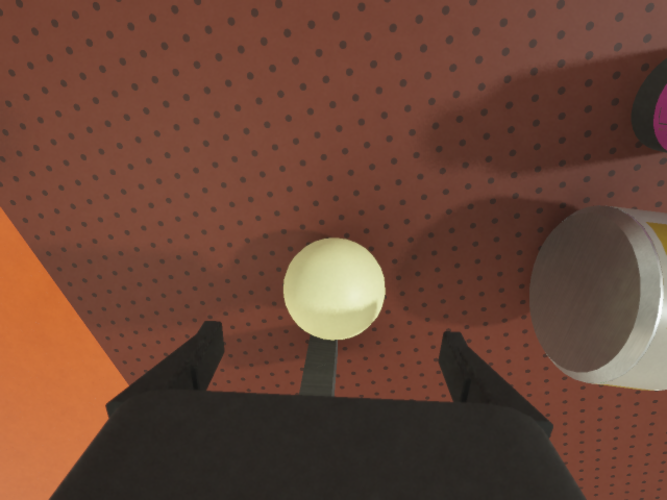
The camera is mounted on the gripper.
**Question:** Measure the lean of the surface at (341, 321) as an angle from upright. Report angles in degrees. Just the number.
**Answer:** 79

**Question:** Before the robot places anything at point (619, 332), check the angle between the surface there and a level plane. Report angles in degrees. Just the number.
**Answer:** 90

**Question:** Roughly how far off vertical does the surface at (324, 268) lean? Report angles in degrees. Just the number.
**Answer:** 37

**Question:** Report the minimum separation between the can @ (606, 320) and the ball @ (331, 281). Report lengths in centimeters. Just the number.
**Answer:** 9

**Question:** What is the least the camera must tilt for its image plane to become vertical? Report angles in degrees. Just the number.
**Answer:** 64

